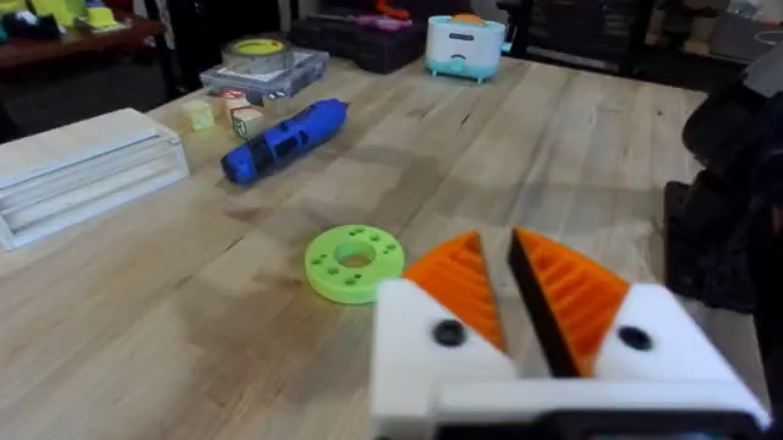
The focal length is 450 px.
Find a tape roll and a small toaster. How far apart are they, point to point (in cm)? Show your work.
Tape roll: at (256, 51), depth ≈ 70.3 cm
Small toaster: at (466, 47), depth ≈ 76.7 cm
Gap across the image ≈ 34.5 cm
Depth gap = 76.7 − 70.3 = 6.4 cm
Straight-line distance = √(gap across the image² + depth gap²) = √(34.5² + 6.4²) = 35.1 cm
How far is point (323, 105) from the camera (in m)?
0.582
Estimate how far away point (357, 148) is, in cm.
59.0
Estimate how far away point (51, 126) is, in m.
2.391
